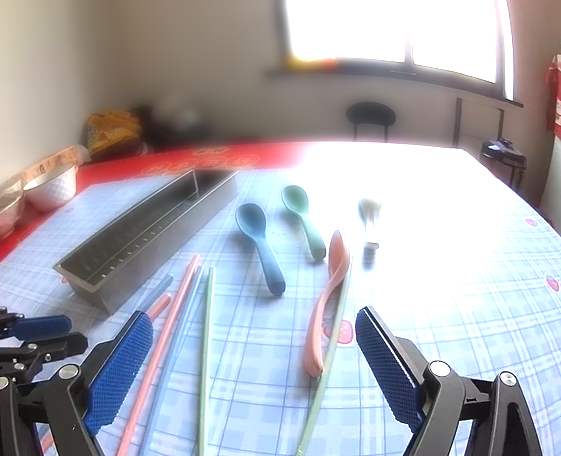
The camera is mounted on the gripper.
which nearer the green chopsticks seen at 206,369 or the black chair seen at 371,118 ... the green chopsticks
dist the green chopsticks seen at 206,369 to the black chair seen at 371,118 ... 1.314 m
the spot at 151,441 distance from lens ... 0.123 m
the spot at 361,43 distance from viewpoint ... 1.206 m
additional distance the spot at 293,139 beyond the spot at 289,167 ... 0.852 m
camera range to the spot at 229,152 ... 0.659 m
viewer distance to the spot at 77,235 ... 0.358 m
